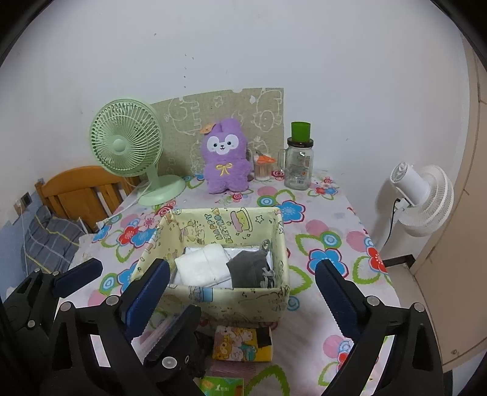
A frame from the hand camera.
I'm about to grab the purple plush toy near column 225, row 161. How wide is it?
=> about 124 millimeters
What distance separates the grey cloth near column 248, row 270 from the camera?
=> about 255 millimeters
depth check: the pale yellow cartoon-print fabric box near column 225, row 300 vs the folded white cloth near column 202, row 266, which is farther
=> the folded white cloth
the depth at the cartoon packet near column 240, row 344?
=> about 191 millimeters
